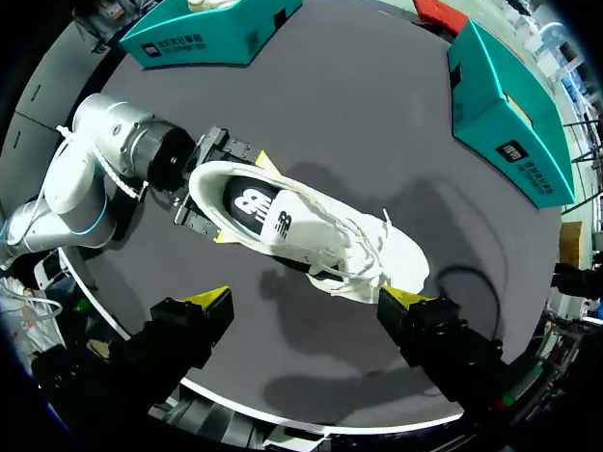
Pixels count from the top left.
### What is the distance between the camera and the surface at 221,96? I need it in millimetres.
287 millimeters, roughly.

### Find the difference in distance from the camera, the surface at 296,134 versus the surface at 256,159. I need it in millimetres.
About 42 millimeters further away.

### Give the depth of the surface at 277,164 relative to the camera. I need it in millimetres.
278 millimeters, roughly.

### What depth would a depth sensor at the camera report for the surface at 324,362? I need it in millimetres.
268 millimeters, roughly.

